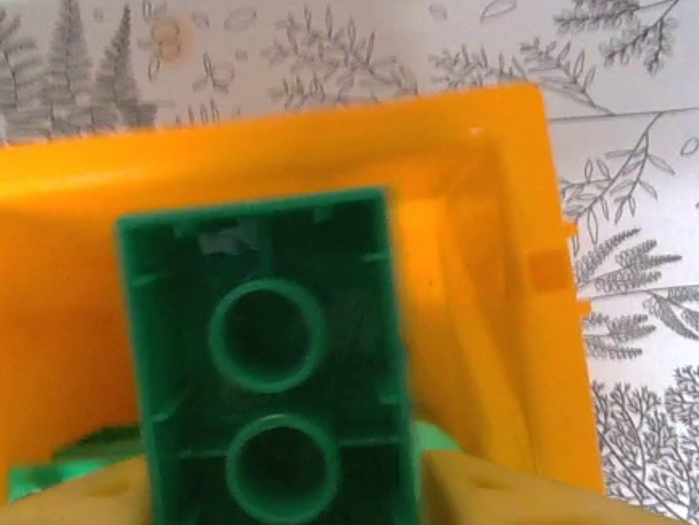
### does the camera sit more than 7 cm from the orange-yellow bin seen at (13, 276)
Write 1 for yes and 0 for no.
1

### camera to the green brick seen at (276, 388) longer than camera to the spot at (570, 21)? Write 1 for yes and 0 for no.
0

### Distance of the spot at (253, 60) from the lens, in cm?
19.6 cm.

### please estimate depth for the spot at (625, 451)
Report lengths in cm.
18.8 cm.

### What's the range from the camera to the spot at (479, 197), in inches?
5.1 in.

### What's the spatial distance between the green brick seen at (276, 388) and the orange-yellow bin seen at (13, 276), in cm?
7.8 cm.

